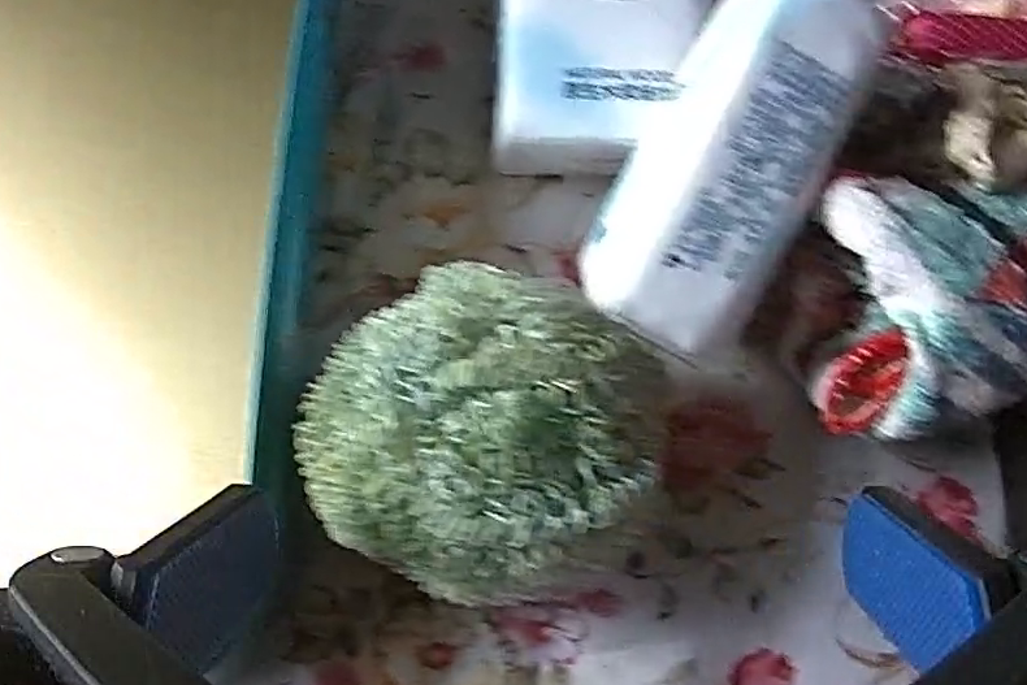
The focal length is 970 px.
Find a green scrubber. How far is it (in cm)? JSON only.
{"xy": [485, 434], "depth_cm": 15.8}
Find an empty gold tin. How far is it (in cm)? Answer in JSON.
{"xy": [11, 103], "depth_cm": 24.2}
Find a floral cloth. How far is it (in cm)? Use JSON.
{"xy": [687, 675], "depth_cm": 18.4}
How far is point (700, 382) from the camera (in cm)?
21.4
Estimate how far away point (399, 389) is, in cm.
16.3
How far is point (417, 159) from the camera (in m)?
0.240
